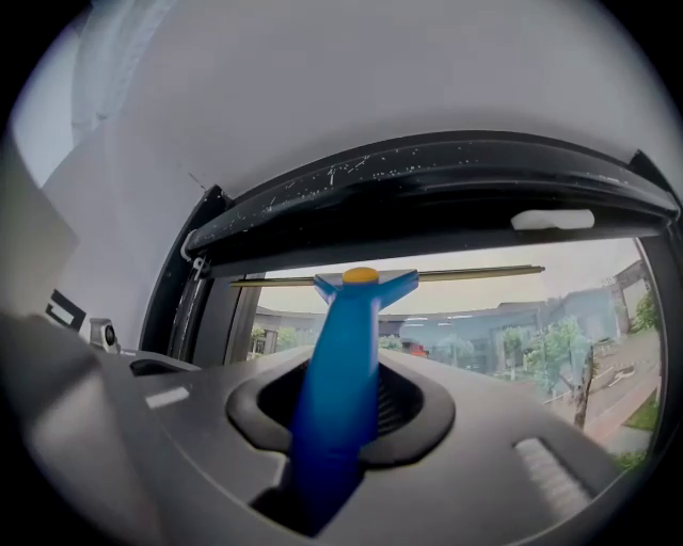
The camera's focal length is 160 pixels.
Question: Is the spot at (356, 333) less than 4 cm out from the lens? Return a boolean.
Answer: False

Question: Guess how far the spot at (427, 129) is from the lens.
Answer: 14.2 cm.

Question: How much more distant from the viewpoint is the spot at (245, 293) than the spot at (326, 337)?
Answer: 17.0 cm.

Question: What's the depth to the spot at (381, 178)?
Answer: 8.7 cm.

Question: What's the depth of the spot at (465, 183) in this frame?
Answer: 7.5 cm.

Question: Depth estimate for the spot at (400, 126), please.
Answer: 14.6 cm.

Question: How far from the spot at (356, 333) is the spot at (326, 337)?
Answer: 1.7 cm.

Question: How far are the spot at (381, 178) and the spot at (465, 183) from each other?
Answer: 5.1 cm.

